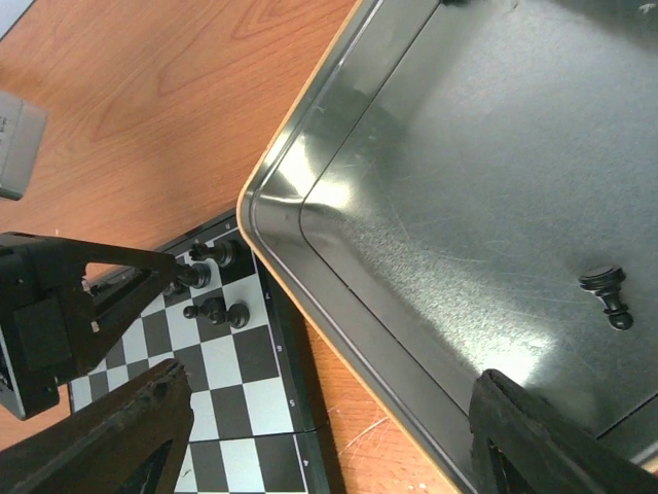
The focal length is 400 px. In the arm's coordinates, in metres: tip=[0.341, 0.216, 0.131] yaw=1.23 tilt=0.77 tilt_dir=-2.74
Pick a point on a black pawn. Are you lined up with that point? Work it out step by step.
Black pawn: pixel (601, 282)
Spot straight below the gripper: (470, 323)
Gap right in the picture ≈ 0.054 m
Gap up in the picture ≈ 0.020 m
Picture right, in the arm's axes = (cos(yaw), sin(yaw)) = (cos(1.23), sin(1.23)) = (0.334, 0.942)
Picture up, in the arm's axes = (-sin(yaw), cos(yaw)) = (-0.942, 0.334)
Move = gap right × picture right + gap up × picture up = 0.054 × (0.334, 0.942) + 0.020 × (-0.942, 0.334) = (-0.001, 0.058) m
Goal = tip + move = (0.341, 0.216) + (-0.001, 0.058) = (0.340, 0.274) m
Length of the move = √((-0.001)² + 0.058²) = 0.058 m
Lined up (within 0.02 m)? 0.058 ≥ 0.02, so no
